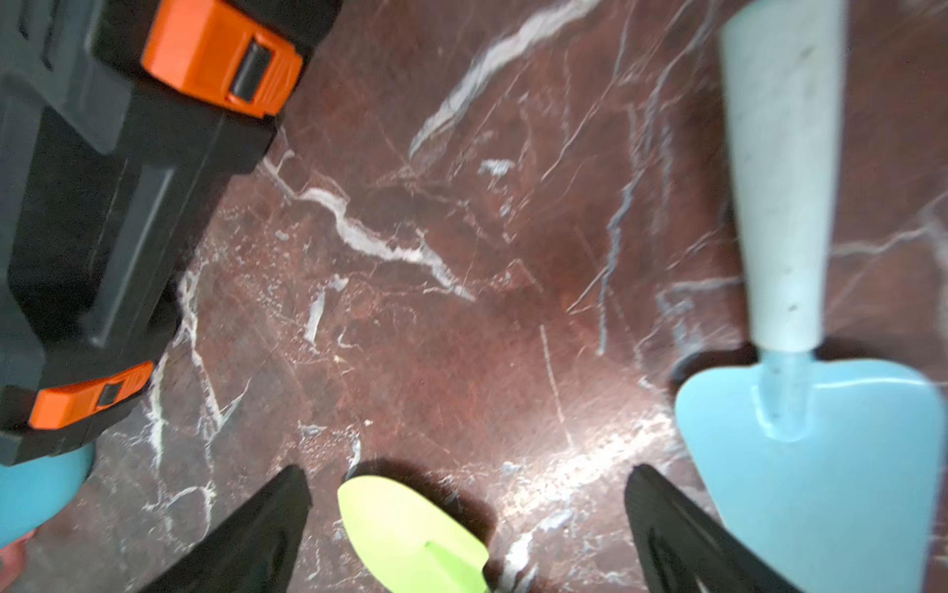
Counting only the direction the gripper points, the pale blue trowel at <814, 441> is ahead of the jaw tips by 2.9cm.
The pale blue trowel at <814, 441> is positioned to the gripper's right.
